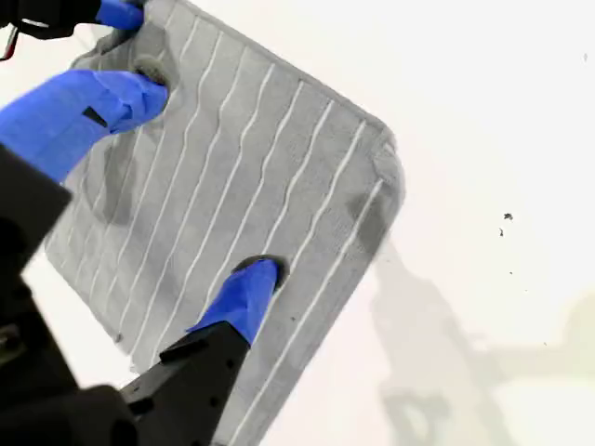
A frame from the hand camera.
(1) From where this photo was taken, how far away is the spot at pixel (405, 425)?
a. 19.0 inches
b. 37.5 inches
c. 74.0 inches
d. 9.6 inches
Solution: d.
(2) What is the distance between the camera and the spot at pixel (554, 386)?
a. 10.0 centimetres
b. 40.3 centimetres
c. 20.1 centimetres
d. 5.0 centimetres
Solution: c.
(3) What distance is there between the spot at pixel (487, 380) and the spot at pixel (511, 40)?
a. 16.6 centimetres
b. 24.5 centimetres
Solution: a.
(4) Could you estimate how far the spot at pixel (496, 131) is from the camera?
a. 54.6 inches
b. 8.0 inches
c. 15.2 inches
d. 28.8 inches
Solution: b.
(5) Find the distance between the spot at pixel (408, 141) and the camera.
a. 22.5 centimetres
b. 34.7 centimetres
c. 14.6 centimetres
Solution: a.
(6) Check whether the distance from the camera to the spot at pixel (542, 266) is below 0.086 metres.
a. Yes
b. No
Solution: b.
